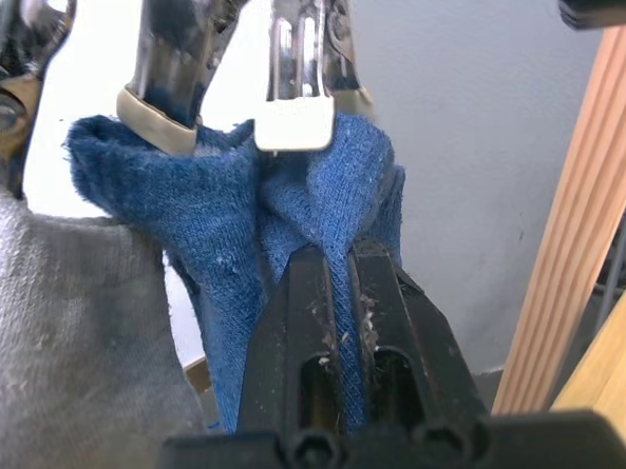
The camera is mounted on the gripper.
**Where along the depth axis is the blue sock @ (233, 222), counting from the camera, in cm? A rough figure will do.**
11 centimetres

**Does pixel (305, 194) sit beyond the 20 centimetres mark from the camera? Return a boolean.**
false

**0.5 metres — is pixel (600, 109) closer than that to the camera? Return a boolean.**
true

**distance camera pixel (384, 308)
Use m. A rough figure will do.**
0.07 metres

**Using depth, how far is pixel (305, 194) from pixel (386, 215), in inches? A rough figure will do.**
1 inch

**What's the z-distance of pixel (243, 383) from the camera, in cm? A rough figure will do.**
7 centimetres

